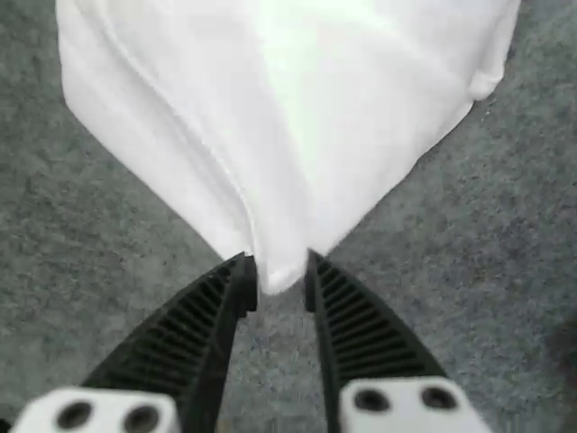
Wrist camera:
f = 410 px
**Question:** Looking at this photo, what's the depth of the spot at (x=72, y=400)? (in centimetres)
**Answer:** 7.3cm, roughly.

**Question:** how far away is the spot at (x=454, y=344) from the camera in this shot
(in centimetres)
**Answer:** Looks like 17.2cm.

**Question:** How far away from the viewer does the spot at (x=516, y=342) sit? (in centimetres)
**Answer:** It's roughly 17.3cm from the lens.

